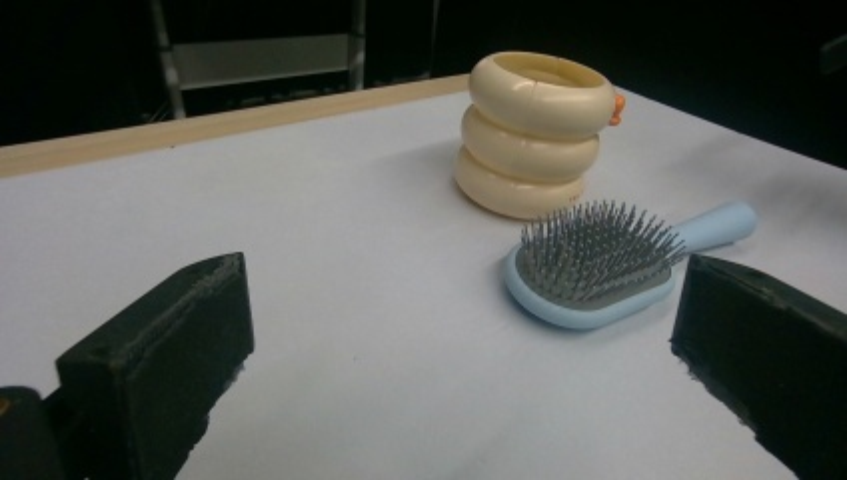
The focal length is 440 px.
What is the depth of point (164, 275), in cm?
23.9
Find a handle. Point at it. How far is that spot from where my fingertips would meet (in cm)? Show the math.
Where the fingertips would meet: at (460, 268), depth ≈ 11.4 cm
Handle: at (722, 225), depth ≈ 31.9 cm
Ahead = object depth − fingertip depth = 31.9 − 11.4 = 20.5 cm
Right of the fingertips ≈ 21.1 cm
Down from the fingertips ≈ -1.9 cm
Straight-line distance = √(ahead² + right² + down²) = √(20.5² + 21.1² + (-1.9)²) = 29.5 cm
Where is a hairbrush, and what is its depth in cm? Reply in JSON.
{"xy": [596, 255], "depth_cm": 24.7}
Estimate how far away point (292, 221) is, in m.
0.291
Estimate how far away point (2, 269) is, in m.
0.228
